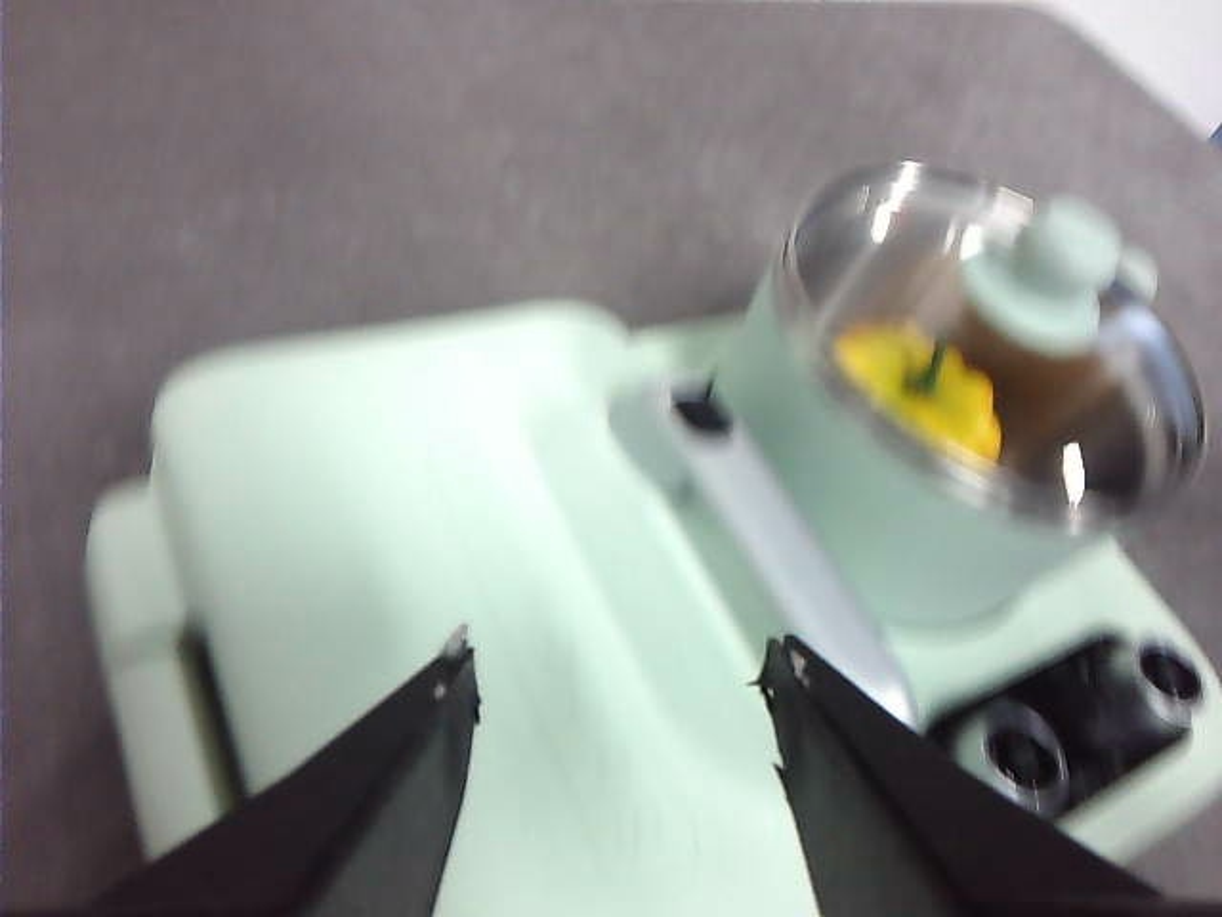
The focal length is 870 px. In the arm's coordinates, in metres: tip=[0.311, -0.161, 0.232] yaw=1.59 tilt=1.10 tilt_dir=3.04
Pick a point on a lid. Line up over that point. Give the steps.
Lid: pixel (1058, 396)
Going straight down, the gripper lands at: (517, 895)
Error right in the image: about 0.185 m
Error up in the image: about 0.176 m
Image right, in the arm's axes = (cos(yaw), sin(yaw)) = (cos(1.59), sin(1.59)) = (-0.019, 1.000)
Image up, in the arm's axes = (-sin(yaw), cos(yaw)) = (-1.000, -0.019)
Move = error right * image right + error up * image up = 0.185 * (-0.019, 1.000) + 0.176 * (-1.000, -0.019) = (-0.180, 0.182) m
Target = tip + move = (0.311, -0.161) + (-0.180, 0.182) = (0.131, 0.021) m
Length of the move = sqrt((-0.180)^2 + 0.182^2) = 0.256 m
Already lined up (within 0.02 m)? 0.256 >= 0.02, so no
